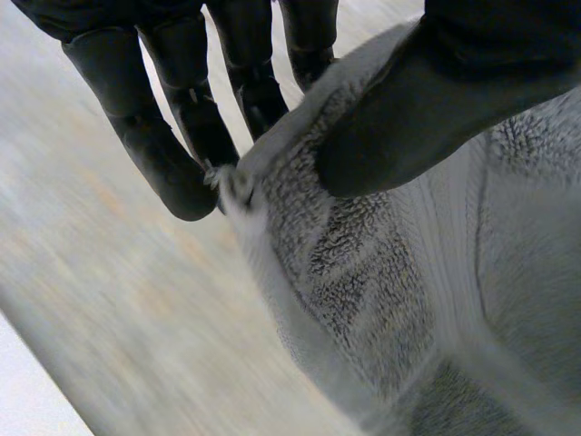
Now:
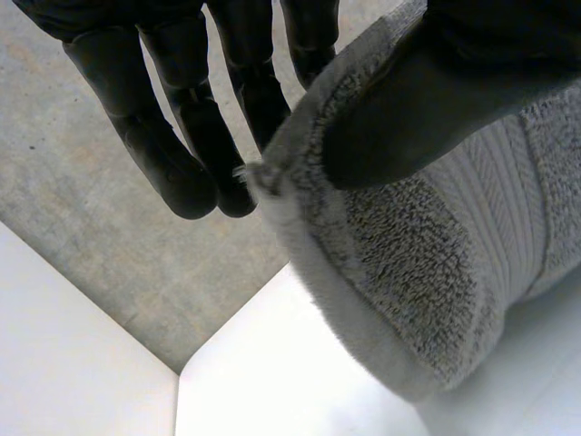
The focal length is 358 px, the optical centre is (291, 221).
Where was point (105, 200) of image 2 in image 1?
[180, 361]
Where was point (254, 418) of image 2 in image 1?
out of view
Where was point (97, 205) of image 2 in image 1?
[170, 368]
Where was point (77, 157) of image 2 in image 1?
[153, 309]
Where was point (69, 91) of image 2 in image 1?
[151, 235]
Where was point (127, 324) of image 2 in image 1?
out of view
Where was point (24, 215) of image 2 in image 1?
[89, 384]
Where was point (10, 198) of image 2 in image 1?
[78, 362]
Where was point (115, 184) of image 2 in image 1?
[193, 340]
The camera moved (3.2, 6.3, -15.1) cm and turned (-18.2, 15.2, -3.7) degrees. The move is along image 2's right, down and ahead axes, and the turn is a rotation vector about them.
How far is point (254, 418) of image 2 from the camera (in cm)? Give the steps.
In image 1: out of view, so can't triangulate
Estimated depth ~ 40.6 cm
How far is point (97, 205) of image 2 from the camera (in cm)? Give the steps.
In image 1: (170, 368)
Lens distortion: small
With the camera's turn undone = (170, 368) rotated by (18.2, -15.2, 3.7) degrees = (59, 246)
Parallax in y = 246 - 205 = 41 px
Pixels from centre = 246 - 221 = 25 px
Depth = (focal length * move down - pixels from centre * move ahead) / parallax = (358 * 6.3 - 25 * (-15.1)) / 41 = (2255.4 - (-377.5)) / 41 = 2632.9 / 41 = 64.2 cm
